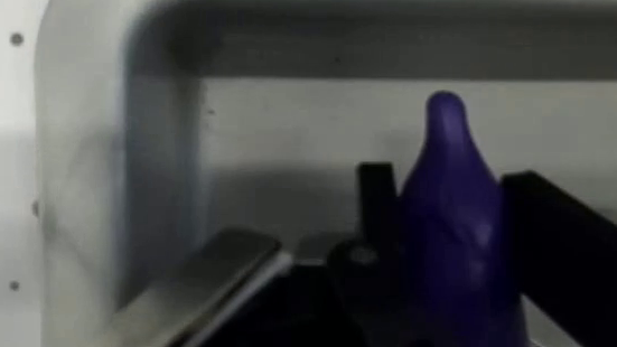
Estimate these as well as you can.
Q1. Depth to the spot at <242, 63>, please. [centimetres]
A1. Looks like 20.0 centimetres.

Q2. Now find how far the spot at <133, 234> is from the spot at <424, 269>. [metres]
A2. Approximately 0.053 metres.

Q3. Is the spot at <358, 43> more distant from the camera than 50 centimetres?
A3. No

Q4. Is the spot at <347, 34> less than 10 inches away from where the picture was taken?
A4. Yes

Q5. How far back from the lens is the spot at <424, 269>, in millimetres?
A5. The camera is 150 millimetres from the spot at <424, 269>.

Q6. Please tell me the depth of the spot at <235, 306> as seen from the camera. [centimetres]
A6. I'd estimate 11.3 centimetres.

